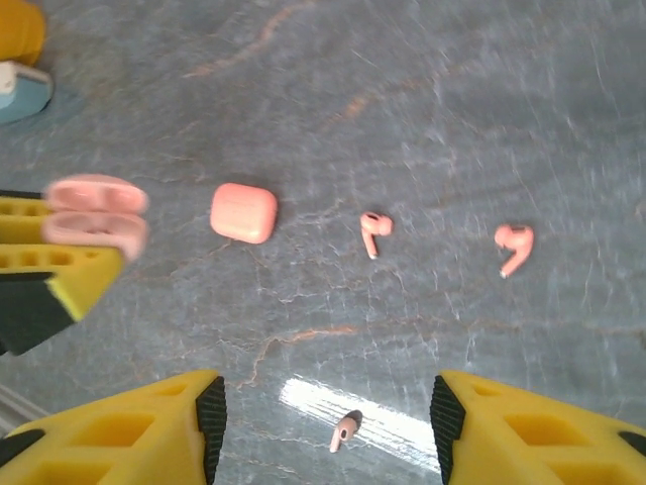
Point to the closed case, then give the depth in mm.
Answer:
[243, 212], 317 mm

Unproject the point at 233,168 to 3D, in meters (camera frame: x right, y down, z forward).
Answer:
(-0.082, -0.062, 0.347)

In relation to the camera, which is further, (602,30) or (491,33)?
(491,33)

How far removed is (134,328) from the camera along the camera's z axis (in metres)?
0.395

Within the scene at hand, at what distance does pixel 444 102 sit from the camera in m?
0.270

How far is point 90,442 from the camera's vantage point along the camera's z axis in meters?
0.067

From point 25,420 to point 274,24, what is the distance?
533 millimetres

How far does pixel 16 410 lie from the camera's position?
0.482 metres

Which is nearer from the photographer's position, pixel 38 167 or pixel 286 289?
pixel 286 289

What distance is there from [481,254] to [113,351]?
373 mm

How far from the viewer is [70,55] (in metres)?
0.460

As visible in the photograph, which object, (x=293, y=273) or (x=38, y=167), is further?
(x=38, y=167)

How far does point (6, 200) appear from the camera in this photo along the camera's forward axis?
206mm

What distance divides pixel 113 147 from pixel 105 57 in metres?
0.104

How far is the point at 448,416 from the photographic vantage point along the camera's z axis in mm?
82

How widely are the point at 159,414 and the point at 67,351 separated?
467 mm

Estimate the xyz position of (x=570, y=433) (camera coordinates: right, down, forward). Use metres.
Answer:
(0.040, 0.032, 0.065)

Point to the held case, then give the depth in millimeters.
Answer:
[96, 212], 212 millimeters

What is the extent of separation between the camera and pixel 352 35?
0.302m
